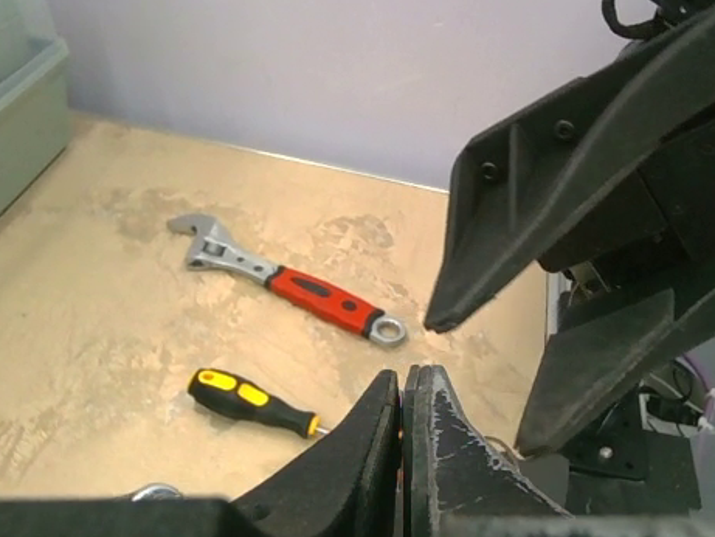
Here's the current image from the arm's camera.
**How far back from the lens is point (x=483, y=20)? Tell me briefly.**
The estimated depth of point (x=483, y=20) from the camera is 0.67 m.

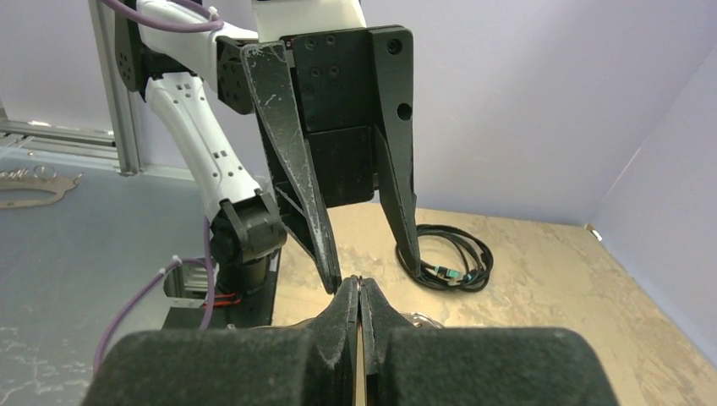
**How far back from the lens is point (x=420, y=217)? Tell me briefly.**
The estimated depth of point (x=420, y=217) from the camera is 0.78 m.

